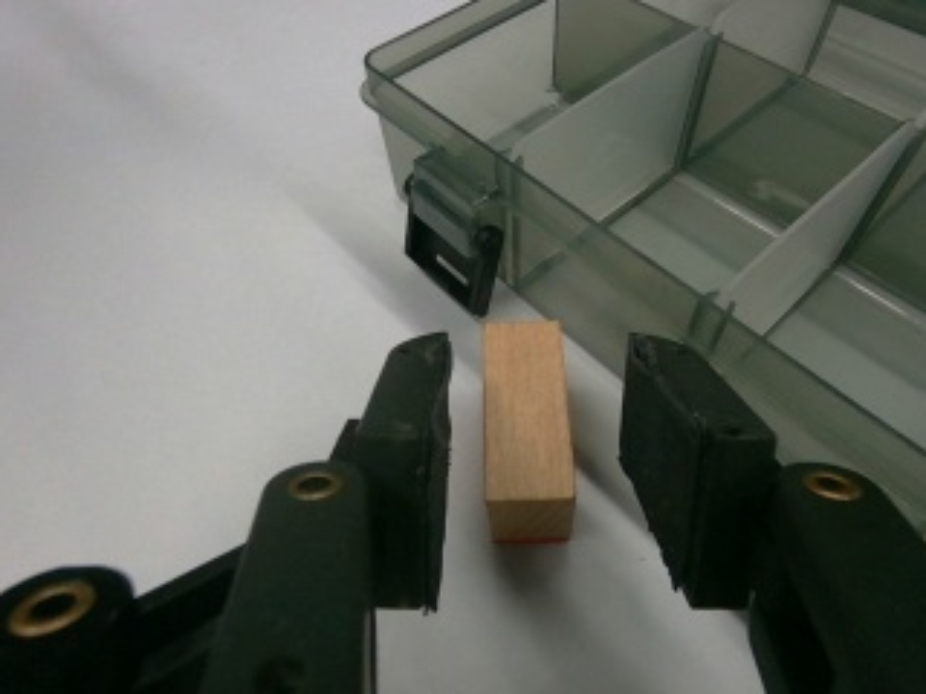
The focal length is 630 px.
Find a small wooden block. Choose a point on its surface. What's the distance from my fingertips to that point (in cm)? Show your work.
Where the fingertips would meet: pixel (534, 382), depth ≈ 11.2 cm
Small wooden block: pixel (531, 467), depth ≈ 9.5 cm
Ahead = object depth − fingertip depth = 9.5 − 11.2 = -1.7 cm
Right of the fingertips ≈ -0.2 cm
Down from the fingertips ≈ 1.2 cm
Straight-line distance = √(ahead² + right² + down²) = √((-1.7)² + (-0.2)² + 1.2²) = 2.1 cm
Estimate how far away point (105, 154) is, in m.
0.191
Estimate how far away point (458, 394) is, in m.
0.138
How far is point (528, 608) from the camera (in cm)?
11.3
